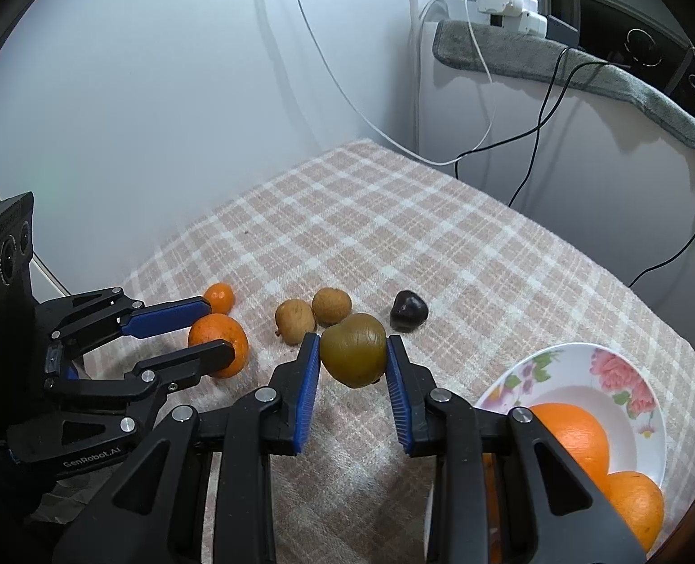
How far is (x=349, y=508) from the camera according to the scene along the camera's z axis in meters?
0.113

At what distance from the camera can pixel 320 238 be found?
0.815ft

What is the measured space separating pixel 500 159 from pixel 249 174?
37.8 centimetres

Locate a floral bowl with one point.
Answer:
(616, 371)

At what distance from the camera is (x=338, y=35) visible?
255mm

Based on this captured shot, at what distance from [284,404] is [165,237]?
11.85 inches

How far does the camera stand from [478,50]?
25.4cm

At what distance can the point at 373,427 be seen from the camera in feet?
0.474

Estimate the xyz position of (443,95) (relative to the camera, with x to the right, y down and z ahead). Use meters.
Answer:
(0.160, -0.311, 0.366)

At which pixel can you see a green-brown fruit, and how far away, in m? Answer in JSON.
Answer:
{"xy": [353, 348], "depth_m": 0.111}

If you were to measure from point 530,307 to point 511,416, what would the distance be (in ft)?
0.484

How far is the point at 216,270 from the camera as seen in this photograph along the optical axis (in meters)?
0.234

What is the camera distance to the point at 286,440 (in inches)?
2.55

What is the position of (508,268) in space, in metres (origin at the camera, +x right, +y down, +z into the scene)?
(0.134, -0.010, 0.202)

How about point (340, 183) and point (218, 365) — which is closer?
point (218, 365)

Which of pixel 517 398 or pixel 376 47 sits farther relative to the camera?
pixel 376 47

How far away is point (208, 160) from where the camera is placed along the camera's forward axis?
26.7 centimetres

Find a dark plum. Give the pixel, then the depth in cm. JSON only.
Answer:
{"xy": [408, 310], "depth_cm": 17.3}

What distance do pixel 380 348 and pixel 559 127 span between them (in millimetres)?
388

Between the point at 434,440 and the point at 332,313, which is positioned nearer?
the point at 434,440
